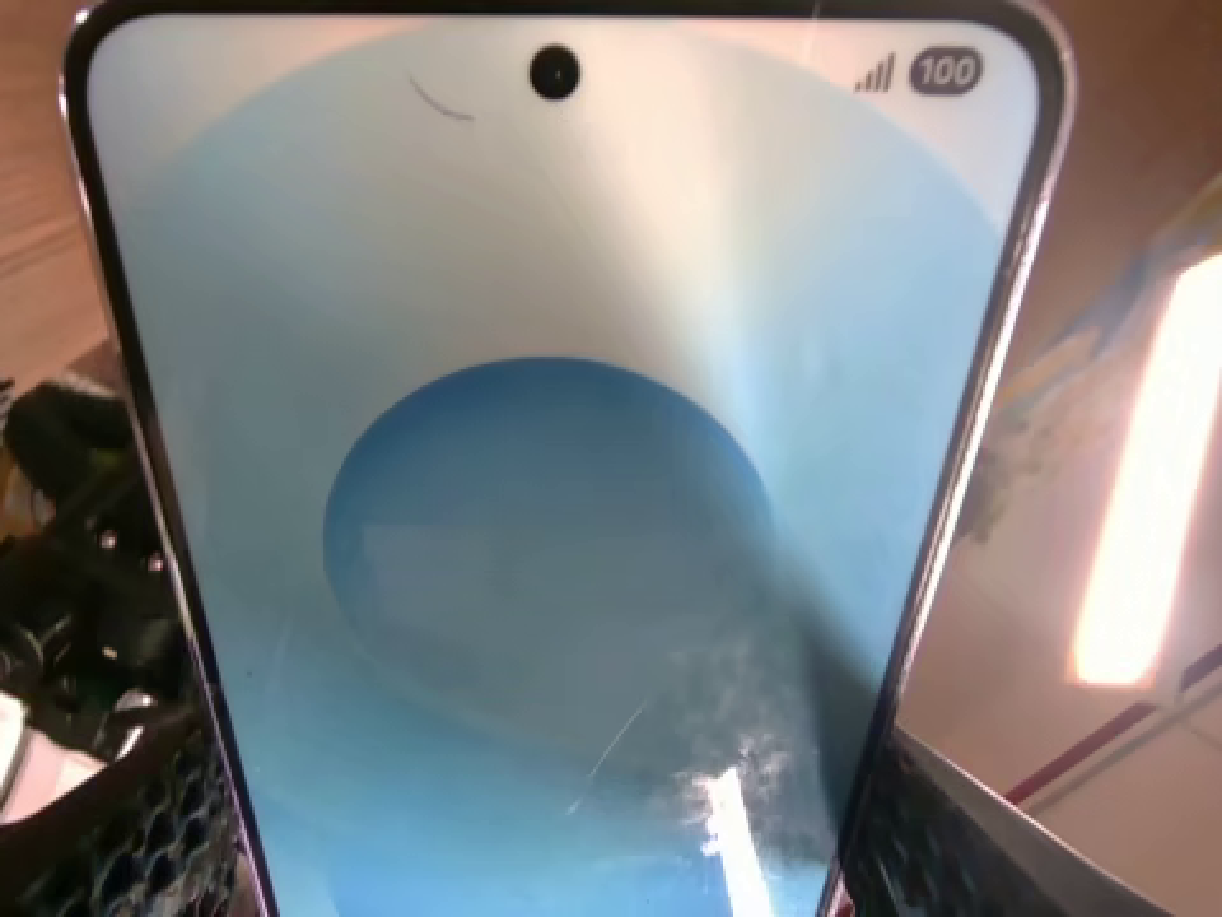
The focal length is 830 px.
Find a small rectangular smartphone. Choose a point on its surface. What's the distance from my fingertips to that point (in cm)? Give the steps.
Where the fingertips would meet: pixel (538, 753), depth ≈ 9.5 cm
Small rectangular smartphone: pixel (563, 263), depth ≈ 6.4 cm
Ahead = object depth - fingertip depth = 6.4 - 9.5 = -3.1 cm
Right of the fingertips ≈ 0.2 cm
Down from the fingertips ≈ -4.9 cm
Distance = √(ahead² + right² + down²) = √((-3.1)² + 0.2² + (-4.9)²) = 5.8 cm
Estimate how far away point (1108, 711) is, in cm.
187.4
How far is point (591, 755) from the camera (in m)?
0.086
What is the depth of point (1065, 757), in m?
1.940
